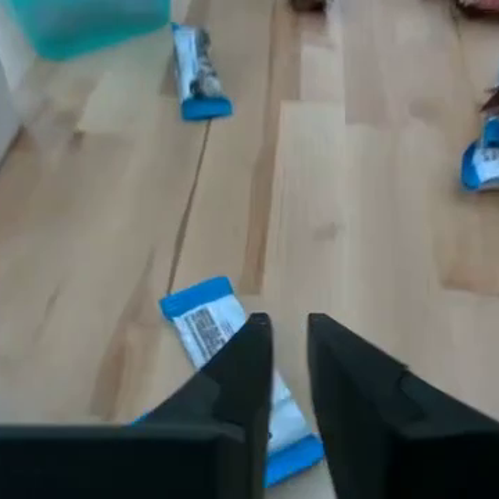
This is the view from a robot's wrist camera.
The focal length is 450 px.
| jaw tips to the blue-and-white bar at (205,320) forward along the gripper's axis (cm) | 8 |
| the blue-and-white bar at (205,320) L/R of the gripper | left |
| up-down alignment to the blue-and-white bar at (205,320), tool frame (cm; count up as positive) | -4 |
